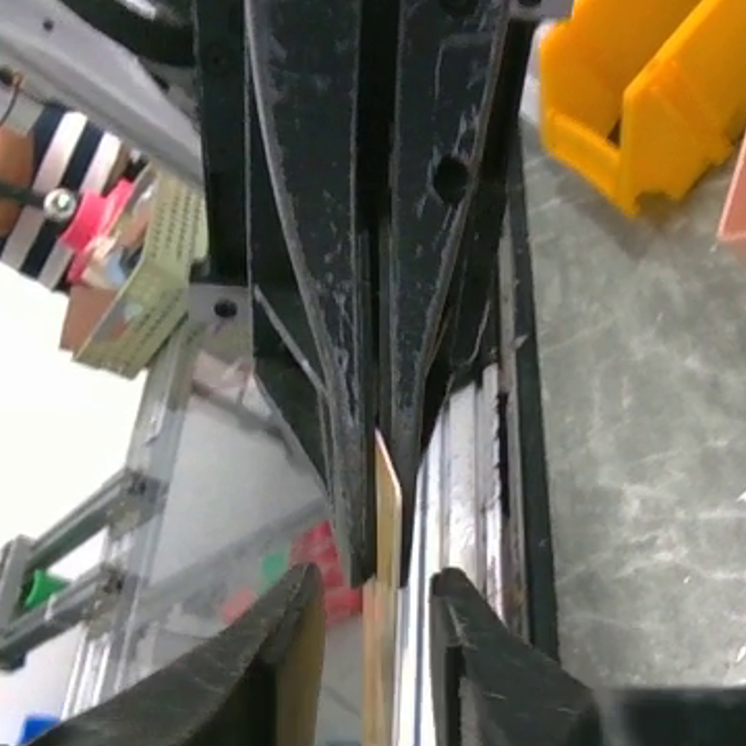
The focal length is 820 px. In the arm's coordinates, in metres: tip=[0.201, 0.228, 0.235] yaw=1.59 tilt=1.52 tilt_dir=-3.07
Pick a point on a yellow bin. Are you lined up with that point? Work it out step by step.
Yellow bin: at (651, 77)
Going straight down, the gripper lands at: (392, 574)
Error right in the image: about 0.028 m
Error up in the image: about 0.325 m
Image right, in the arm's axes = (cos(yaw), sin(yaw)) = (cos(1.59), sin(1.59)) = (-0.019, 1.000)
Image up, in the arm's axes = (-sin(yaw), cos(yaw)) = (-1.000, -0.019)
Move = error right * image right + error up * image up = 0.028 * (-0.019, 1.000) + 0.325 * (-1.000, -0.019) = (-0.326, 0.022) m
Target = tip + move = (0.201, 0.228) + (-0.326, 0.022) = (-0.125, 0.250) m
Length of the move = sqrt((-0.326)^2 + 0.022^2) = 0.327 m
Lined up (within 0.02 m)? 0.327 >= 0.02, so no
